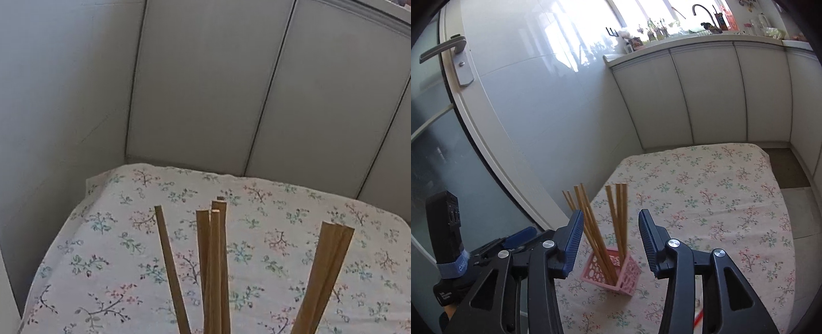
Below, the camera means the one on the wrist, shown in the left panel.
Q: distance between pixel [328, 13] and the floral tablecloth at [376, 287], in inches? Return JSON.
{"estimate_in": 29.8}

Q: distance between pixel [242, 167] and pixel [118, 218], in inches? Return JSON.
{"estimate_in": 27.6}

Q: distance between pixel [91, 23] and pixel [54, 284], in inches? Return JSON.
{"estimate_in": 20.1}

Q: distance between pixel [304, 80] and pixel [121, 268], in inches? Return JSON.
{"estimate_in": 31.2}

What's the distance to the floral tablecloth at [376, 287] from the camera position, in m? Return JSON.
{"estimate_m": 0.471}

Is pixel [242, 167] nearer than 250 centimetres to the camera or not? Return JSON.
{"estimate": true}

